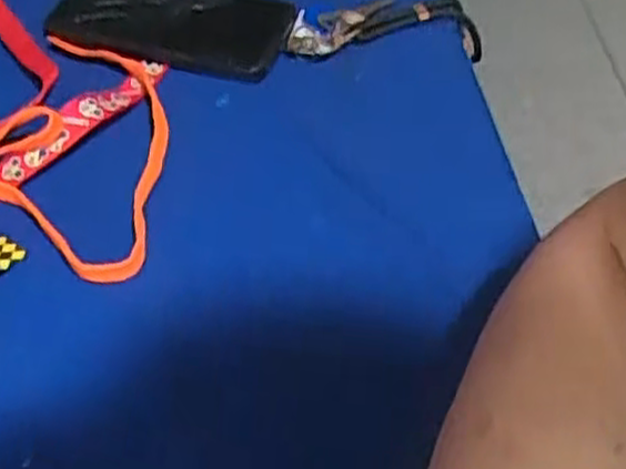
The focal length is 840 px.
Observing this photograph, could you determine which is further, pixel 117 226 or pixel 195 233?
pixel 117 226

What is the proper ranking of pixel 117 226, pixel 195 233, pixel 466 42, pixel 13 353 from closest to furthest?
pixel 13 353, pixel 195 233, pixel 117 226, pixel 466 42

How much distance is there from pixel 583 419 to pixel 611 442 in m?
0.02

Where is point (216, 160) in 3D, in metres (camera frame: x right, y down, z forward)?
(-0.058, -0.045, 0.510)

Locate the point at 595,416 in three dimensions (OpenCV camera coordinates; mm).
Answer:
(105, 68, 319)

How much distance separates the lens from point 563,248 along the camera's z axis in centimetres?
37.2

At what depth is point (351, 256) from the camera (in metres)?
0.47

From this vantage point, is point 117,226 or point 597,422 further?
point 117,226

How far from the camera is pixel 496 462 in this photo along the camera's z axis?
1.047ft

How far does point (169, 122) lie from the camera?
1.748ft

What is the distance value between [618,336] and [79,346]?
10.57 inches

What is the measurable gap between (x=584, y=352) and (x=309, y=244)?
7.45 inches

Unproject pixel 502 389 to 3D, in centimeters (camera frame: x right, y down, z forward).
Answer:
(7.5, 6.2, 33.8)

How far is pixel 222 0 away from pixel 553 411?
415mm

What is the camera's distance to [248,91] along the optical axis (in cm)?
55.4

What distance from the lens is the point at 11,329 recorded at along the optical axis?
43.3 cm

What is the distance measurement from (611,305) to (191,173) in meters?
0.26

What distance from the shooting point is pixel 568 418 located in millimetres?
315

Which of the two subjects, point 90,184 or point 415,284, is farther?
point 90,184

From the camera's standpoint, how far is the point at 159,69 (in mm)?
558

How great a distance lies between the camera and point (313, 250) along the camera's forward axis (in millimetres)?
481

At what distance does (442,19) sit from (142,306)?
305 millimetres

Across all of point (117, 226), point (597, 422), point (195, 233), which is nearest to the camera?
point (597, 422)
